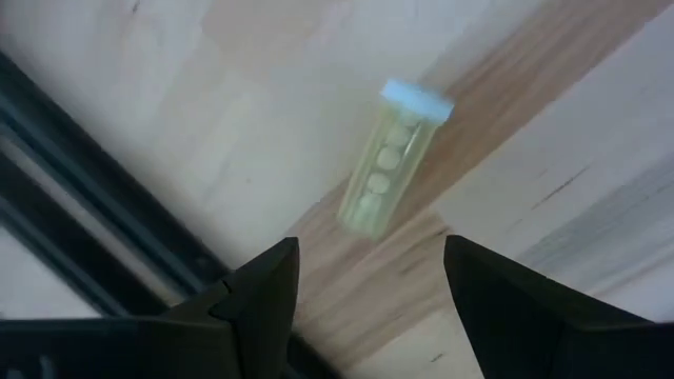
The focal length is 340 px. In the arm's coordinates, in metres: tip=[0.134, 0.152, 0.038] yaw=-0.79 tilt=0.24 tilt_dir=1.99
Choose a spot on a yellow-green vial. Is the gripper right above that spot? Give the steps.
Yellow-green vial: pixel (388, 172)
Spot straight below the gripper: (388, 205)
Offset right in the picture ≈ 0.000 m
Offset up in the picture ≈ 0.016 m
Picture right, in the arm's axes = (cos(yaw), sin(yaw)) = (cos(-0.79), sin(-0.79)) = (0.704, -0.710)
Picture up, in the arm's axes = (-sin(yaw), cos(yaw)) = (0.710, 0.704)
Move = offset right * picture right + offset up * picture up = 0.000 * (0.704, -0.710) + 0.016 * (0.710, 0.704) = (0.011, 0.011) m
New position = tip + move = (0.134, 0.152) + (0.011, 0.011) = (0.145, 0.163) m
Length of the move = sqrt(0.011^2 + 0.011^2) = 0.016 m
Lined up (within 0.02 m)? 0.016 < 0.02, so yes
